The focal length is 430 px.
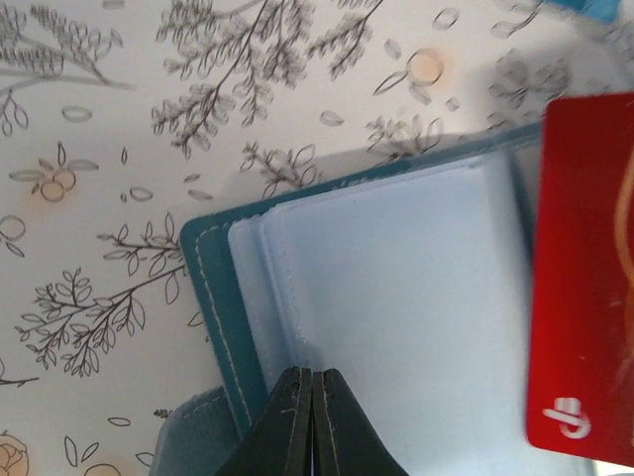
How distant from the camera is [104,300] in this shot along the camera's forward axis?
0.333 ft

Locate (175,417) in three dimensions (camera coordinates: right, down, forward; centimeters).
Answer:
(-3.5, 4.4, 10.5)

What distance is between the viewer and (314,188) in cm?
10.7

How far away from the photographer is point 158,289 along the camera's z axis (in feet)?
0.338

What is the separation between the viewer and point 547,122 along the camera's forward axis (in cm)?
9.5

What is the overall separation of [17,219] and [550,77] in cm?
13.9

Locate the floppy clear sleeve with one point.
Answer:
[399,288]

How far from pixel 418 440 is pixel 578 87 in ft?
0.334

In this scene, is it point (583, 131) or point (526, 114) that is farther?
point (526, 114)

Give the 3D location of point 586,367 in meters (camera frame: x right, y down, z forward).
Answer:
(0.063, 0.030, 0.100)

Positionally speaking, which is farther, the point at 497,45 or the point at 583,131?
the point at 497,45

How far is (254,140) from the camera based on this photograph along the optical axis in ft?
0.344

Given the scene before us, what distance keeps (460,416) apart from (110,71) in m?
0.119

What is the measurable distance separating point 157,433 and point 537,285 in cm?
9.9

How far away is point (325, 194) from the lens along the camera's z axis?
104 millimetres

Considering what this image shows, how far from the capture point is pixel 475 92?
11.2 centimetres

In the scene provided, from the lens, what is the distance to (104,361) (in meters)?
0.102
